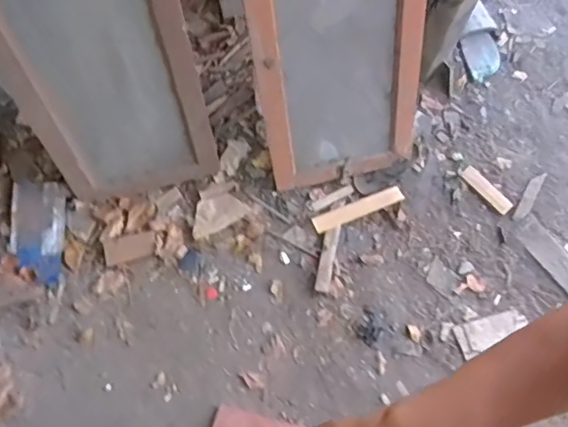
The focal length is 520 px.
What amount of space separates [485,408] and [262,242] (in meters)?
1.276

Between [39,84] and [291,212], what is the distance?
2.664ft

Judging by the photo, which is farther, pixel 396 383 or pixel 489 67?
pixel 489 67

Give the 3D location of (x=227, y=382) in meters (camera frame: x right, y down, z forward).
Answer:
(-0.160, 0.481, 1.475)

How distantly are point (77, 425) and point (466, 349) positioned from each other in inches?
43.70

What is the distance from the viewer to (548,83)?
1.842 m

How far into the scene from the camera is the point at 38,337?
1502 mm

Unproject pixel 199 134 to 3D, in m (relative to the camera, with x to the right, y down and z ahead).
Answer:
(-0.257, -0.239, 1.567)

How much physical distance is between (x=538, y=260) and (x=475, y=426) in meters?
1.354

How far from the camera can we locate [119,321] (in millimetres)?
1538

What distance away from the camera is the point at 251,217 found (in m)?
1.684

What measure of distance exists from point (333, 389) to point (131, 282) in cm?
68.3

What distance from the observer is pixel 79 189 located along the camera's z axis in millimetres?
1631

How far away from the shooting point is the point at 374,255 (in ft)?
5.400

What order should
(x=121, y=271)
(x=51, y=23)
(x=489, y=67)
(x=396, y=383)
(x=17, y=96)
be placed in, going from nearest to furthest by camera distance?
(x=51, y=23) → (x=17, y=96) → (x=396, y=383) → (x=121, y=271) → (x=489, y=67)

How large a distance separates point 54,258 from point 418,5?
1.283 m

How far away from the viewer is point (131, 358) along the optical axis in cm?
149.1

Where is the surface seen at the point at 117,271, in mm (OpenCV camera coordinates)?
(-517, 179, 1606)

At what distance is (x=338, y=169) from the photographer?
1660 millimetres

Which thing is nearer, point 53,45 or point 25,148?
point 53,45

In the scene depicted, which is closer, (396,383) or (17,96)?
(17,96)

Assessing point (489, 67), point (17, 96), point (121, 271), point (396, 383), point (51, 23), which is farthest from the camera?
point (489, 67)

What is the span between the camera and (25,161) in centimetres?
169.0
